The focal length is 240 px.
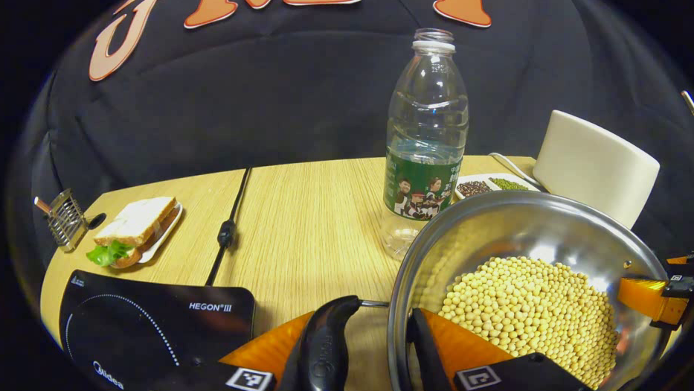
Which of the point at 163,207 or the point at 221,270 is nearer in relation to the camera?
the point at 221,270

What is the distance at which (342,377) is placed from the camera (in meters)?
0.068

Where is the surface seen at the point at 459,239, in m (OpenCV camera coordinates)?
(0.081, 0.036, 0.156)

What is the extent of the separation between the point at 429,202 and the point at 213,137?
1.567 ft

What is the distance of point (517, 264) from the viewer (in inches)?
6.28

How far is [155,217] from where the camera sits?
9.55 inches

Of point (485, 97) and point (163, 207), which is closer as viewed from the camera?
point (163, 207)

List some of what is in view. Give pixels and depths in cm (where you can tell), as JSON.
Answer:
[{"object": "black side handle", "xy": [324, 362], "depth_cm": 7.2}, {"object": "induction cooktop", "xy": [138, 317]}, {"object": "clear plastic bottle", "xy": [425, 138]}, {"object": "worktop", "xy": [309, 220], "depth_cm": 28.8}, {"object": "steel pot", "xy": [526, 228], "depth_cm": 16.2}, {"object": "plate", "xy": [151, 253]}]

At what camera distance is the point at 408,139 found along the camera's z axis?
0.160 m

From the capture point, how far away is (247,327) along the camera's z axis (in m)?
0.111

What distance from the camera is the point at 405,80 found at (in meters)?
0.145

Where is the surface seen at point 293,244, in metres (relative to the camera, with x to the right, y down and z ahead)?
(-0.059, 0.060, 0.251)

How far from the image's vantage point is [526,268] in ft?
0.501

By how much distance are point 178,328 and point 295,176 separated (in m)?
0.326

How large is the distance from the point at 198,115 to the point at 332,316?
1.687 feet

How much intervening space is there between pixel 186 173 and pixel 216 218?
30.7 centimetres

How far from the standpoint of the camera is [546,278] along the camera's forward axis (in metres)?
0.138

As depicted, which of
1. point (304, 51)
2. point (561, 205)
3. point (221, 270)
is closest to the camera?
point (561, 205)
